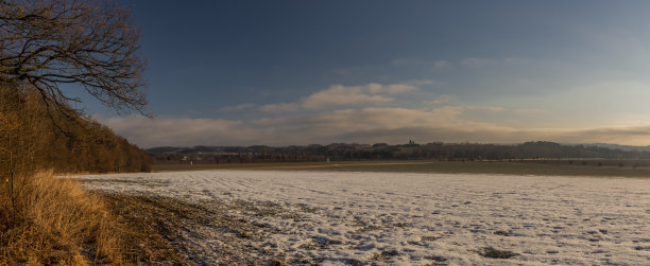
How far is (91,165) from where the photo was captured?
190 ft

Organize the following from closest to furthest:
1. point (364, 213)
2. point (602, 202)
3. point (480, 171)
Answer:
point (364, 213) → point (602, 202) → point (480, 171)

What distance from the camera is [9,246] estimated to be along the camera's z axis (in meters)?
6.58

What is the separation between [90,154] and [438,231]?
6374 cm

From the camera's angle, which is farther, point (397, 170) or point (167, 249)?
point (397, 170)

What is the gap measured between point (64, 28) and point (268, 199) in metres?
10.5

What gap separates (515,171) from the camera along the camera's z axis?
186ft

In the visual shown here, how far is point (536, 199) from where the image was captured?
1728 centimetres

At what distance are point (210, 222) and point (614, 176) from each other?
169ft

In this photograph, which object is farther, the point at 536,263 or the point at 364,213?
the point at 364,213

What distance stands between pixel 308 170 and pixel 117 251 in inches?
2269

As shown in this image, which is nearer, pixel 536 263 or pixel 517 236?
pixel 536 263

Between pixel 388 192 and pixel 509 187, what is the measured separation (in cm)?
1049

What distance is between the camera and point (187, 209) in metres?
13.0

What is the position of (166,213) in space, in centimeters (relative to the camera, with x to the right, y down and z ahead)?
(-547, 278, 1169)

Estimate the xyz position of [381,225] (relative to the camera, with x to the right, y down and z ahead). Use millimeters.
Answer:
(1859, 3023, 11109)

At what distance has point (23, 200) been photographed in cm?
839

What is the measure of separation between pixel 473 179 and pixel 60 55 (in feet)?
110

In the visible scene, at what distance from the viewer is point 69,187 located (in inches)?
475

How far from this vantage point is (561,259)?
7.35 metres

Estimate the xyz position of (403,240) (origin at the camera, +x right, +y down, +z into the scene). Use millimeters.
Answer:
(2101, 2888, 9141)

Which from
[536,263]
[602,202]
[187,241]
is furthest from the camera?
[602,202]

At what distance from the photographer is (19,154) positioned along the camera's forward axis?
9070mm
